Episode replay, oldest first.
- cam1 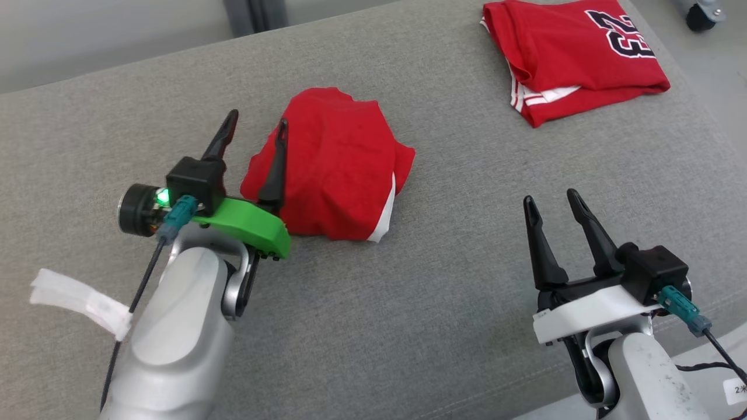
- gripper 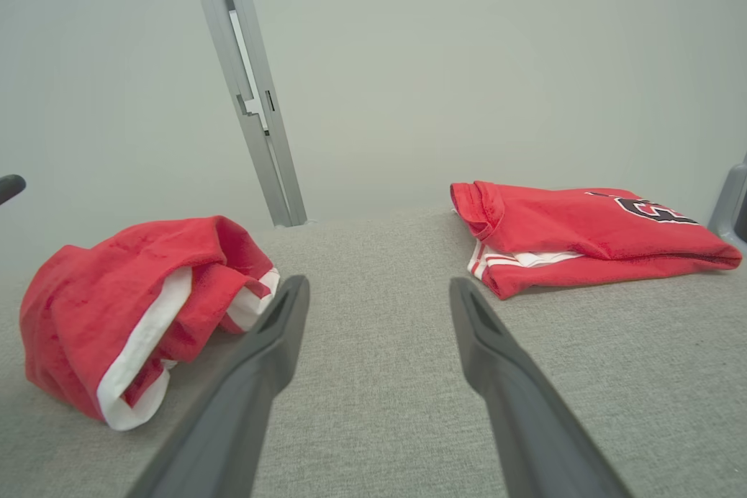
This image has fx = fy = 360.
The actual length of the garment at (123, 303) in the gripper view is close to 6.6 inches.
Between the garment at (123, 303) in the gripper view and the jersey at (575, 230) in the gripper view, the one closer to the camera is the garment.
